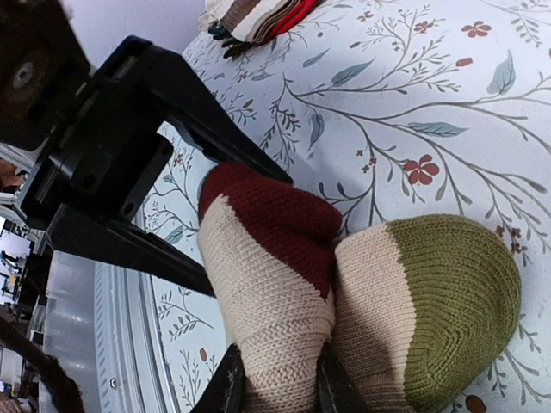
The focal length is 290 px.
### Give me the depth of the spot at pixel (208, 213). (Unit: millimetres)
It's roughly 96mm from the lens.

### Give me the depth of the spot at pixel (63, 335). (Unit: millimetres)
It's roughly 351mm from the lens.

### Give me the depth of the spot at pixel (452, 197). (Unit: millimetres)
It's roughly 99mm from the lens.

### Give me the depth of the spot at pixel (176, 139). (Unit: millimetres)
It's roughly 310mm from the lens.

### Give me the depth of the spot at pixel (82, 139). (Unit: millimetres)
It's roughly 100mm from the lens.

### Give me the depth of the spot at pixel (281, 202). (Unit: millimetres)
It's roughly 97mm from the lens.

